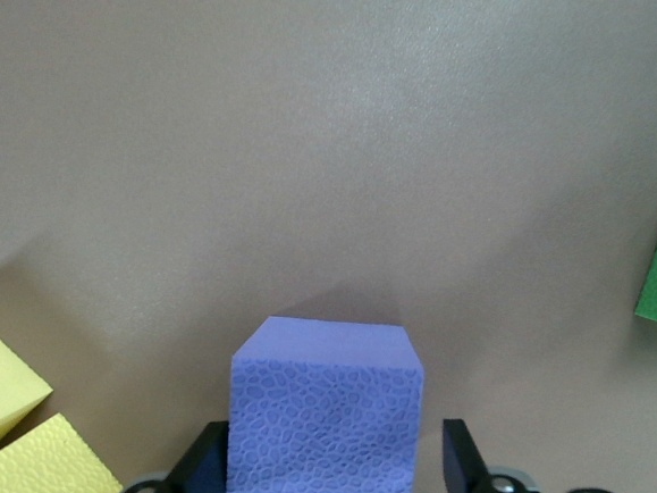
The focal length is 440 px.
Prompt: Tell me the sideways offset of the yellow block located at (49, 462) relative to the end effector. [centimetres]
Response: Left 12.1 centimetres.

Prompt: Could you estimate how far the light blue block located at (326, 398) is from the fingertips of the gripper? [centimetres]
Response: 3.3 centimetres.

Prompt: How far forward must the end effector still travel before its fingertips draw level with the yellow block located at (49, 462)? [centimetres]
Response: 1.6 centimetres.

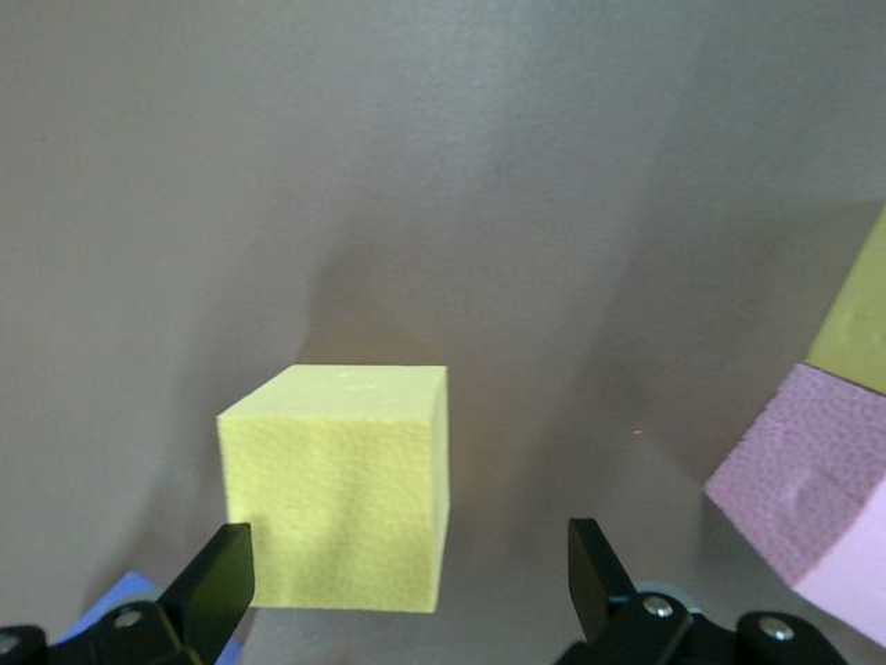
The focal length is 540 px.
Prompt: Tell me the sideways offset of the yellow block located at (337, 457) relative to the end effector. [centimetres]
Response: Left 1.9 centimetres.

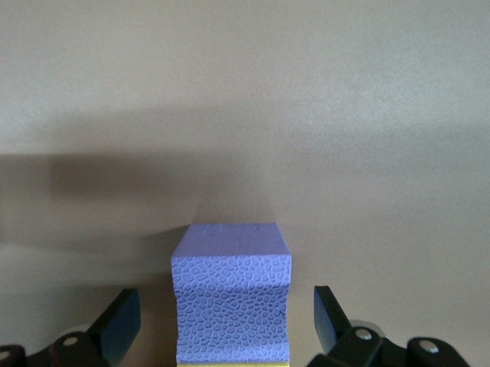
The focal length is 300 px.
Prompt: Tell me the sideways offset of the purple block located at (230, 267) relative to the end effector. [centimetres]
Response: Right 0.3 centimetres.

